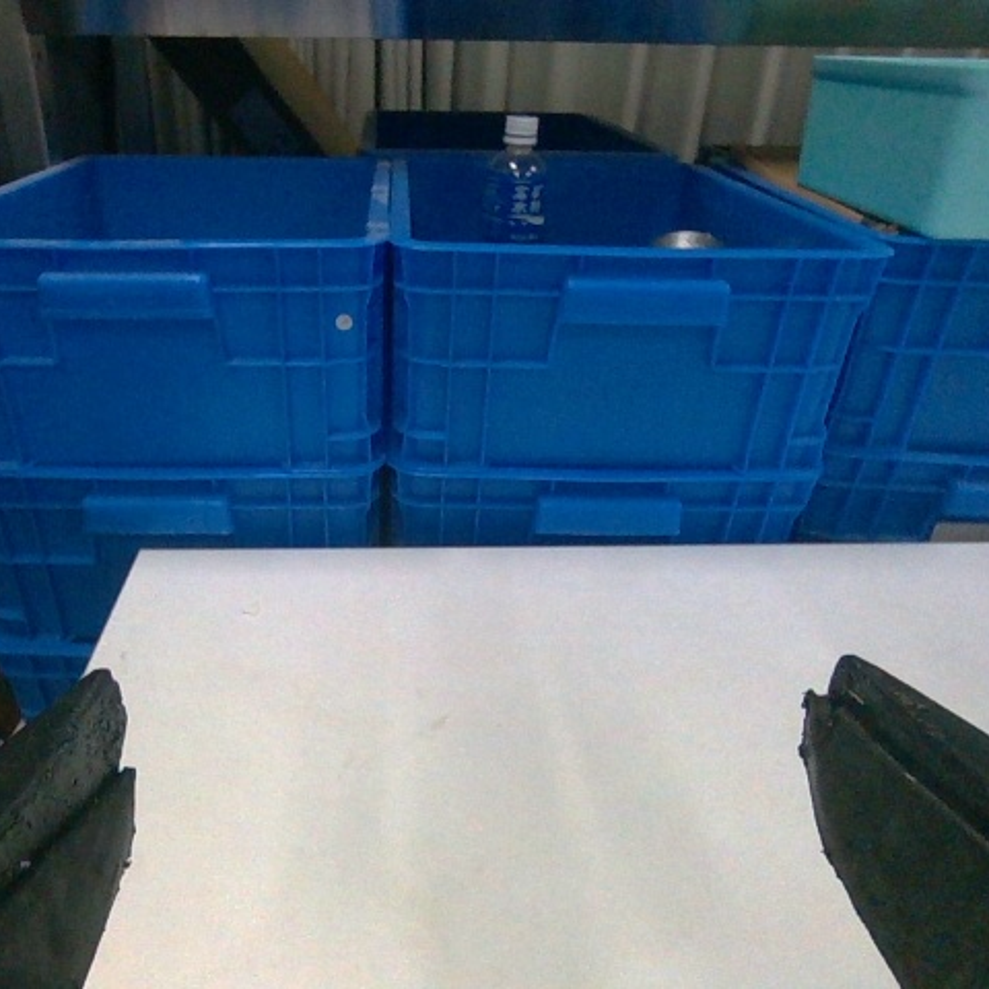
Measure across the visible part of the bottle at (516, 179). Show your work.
Real size ≈ 5.3 cm
Edges: (487, 178), (543, 180)
Size in pixels = √((543 − 487)² + (180 − 178)²) = 56 px
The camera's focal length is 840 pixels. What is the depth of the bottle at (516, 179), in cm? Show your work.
Depth = focal length × real size / size in pixels = 840 × 5.3 / 56 = 79.5 cm
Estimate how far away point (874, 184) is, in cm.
59.4
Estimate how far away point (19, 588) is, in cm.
62.8
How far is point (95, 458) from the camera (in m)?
0.57
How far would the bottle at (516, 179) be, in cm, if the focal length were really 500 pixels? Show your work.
Depth = focal length × real size / size in pixels = 500 × 5.3 / 56 = 47.3 cm
